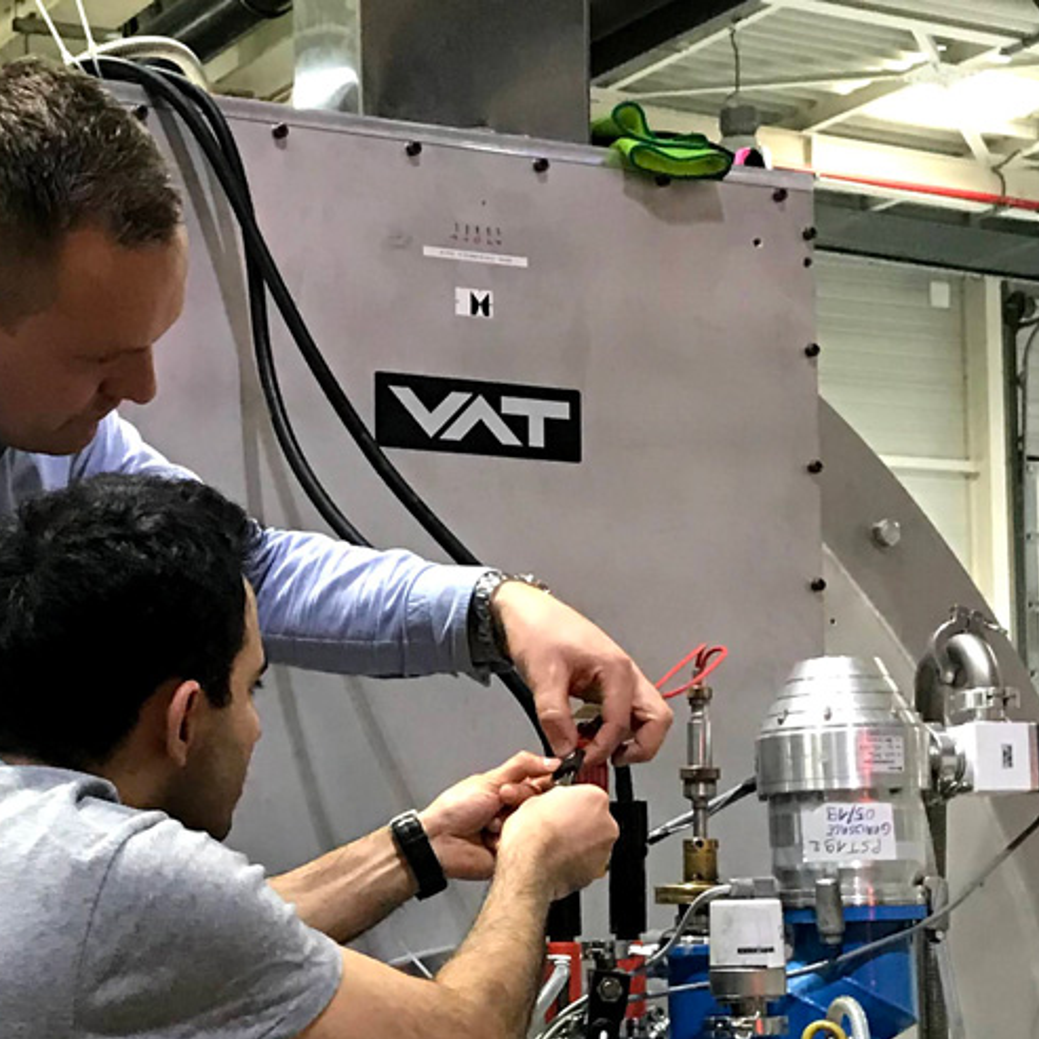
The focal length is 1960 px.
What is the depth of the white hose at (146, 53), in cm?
181.2
